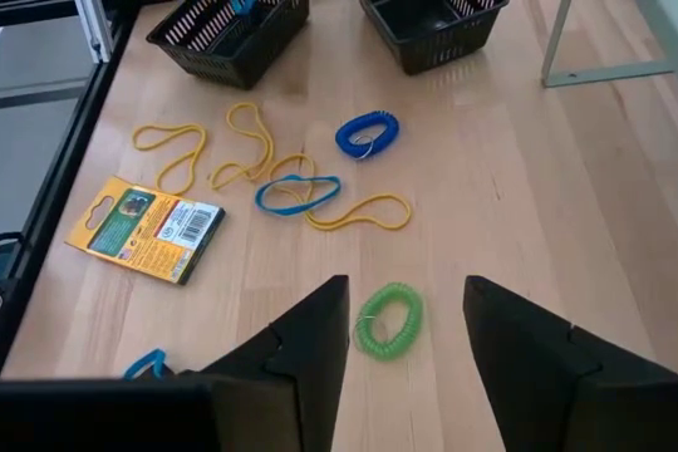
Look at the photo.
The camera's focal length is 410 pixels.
What forward advance puts the fingertips level with the green coil at [388, 318]? In inches, please.
6.1 inches
To center the green coil at [388, 318] on the gripper's axis, what sideways and vertical motion is required? In inches, please.
0.0 inches to the left, then 4.3 inches down
